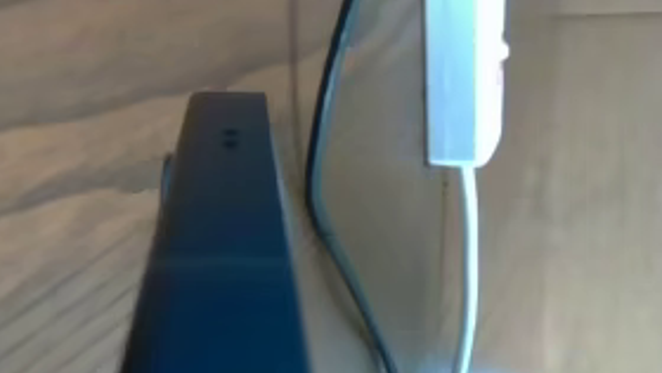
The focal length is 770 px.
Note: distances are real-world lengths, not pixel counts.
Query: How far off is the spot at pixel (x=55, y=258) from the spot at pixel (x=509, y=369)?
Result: 60.4 cm.
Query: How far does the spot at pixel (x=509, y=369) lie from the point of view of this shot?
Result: 69.4 cm.
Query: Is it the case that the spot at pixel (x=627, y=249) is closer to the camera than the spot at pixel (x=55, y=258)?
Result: Nope.
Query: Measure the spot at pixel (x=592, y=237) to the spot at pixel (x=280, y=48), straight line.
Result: 67.0 cm.
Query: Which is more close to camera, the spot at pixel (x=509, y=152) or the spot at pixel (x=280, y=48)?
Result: The spot at pixel (x=280, y=48).
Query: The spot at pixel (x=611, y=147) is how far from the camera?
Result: 80.1 cm.
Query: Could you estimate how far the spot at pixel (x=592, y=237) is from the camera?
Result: 83.7 cm.
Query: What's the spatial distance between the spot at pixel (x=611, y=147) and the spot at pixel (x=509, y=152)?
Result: 24.7 cm.
